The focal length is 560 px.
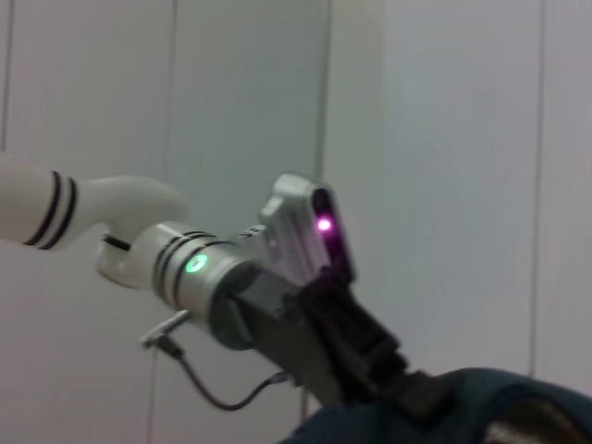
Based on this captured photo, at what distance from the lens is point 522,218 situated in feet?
1.974

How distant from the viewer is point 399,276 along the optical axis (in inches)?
33.92

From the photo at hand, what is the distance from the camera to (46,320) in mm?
1342

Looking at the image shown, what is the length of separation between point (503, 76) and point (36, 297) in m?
1.156

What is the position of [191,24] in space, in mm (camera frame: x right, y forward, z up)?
(-284, 1437, 509)

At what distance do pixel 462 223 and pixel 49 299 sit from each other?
1.042 metres

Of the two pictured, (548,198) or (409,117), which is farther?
(409,117)

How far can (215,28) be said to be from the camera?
56.92 inches

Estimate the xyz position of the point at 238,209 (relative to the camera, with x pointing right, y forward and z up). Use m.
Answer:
(-0.164, 1.422, 0.037)

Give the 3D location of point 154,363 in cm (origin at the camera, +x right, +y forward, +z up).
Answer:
(-36.1, 137.2, -34.1)

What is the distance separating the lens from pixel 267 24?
1467mm

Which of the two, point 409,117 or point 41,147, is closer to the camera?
point 409,117

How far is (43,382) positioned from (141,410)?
23.7 cm

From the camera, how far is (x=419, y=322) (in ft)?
2.587

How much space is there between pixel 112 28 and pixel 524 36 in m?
1.095

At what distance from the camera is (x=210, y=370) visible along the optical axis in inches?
54.55

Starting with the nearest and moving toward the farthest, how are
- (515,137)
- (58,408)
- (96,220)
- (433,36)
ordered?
(96,220), (515,137), (433,36), (58,408)

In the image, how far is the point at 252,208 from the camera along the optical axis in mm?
1426

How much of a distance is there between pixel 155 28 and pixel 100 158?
358 mm

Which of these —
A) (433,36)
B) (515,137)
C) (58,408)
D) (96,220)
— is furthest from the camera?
(58,408)

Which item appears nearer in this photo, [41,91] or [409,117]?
[409,117]

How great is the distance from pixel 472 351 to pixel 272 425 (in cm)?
85.2

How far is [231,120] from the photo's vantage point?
1.436 metres
